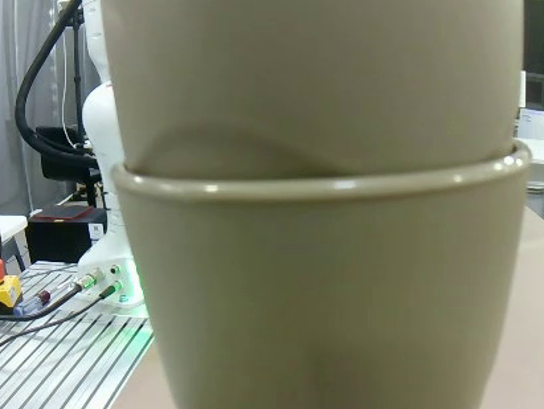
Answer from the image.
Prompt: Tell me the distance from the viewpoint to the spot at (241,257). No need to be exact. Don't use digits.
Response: Six centimetres.

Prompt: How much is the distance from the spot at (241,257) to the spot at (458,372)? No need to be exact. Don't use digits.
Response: Four centimetres.

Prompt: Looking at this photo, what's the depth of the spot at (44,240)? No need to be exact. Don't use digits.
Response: Two hundred sixteen centimetres.

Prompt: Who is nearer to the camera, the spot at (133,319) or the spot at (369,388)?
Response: The spot at (369,388).

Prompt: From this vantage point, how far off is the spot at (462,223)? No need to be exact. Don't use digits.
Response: Six centimetres.

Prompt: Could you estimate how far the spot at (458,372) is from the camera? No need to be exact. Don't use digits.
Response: Seven centimetres.

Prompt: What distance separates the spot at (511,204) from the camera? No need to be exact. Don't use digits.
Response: Six centimetres.

